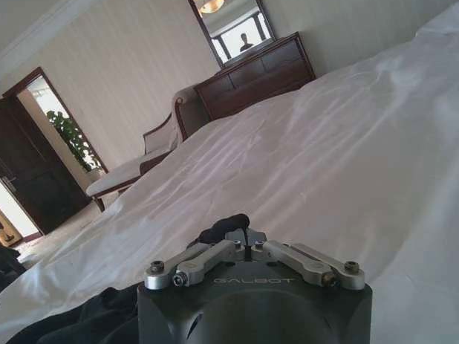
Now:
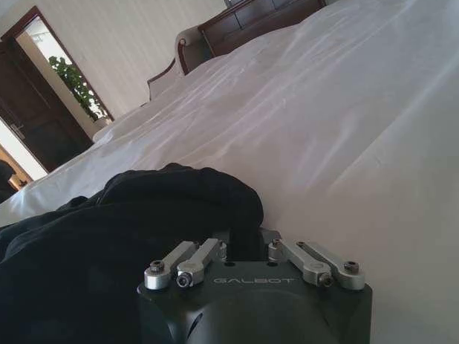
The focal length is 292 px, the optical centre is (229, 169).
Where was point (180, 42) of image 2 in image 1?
[177, 101]
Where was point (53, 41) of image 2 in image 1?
[53, 97]
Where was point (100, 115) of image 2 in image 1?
[94, 166]
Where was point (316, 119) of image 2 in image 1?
[339, 221]
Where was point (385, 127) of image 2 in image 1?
[407, 240]
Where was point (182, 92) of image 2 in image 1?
[187, 158]
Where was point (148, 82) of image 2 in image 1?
[144, 135]
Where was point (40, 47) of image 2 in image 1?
[39, 102]
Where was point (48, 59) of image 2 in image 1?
[46, 113]
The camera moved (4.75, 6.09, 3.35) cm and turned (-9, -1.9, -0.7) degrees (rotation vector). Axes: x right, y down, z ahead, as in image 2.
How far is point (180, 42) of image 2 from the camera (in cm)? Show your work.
Same point in image 1: (177, 101)
Lens distortion: small
With the camera's turn undone = (177, 101) rotated by (9, 1.9, 0.7) degrees = (186, 50)
Disparity in y = 50 - 42 = 8 px, too small to triangulate
Depth ~ 271.3 cm
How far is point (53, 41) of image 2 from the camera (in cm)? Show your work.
Same point in image 1: (53, 97)
Lens distortion: small
With the camera's turn undone = (53, 97) rotated by (9, 1.9, 0.7) degrees = (58, 46)
Disparity in x = 58 - 53 = 5 px, too small to triangulate
Depth ~ 413.3 cm
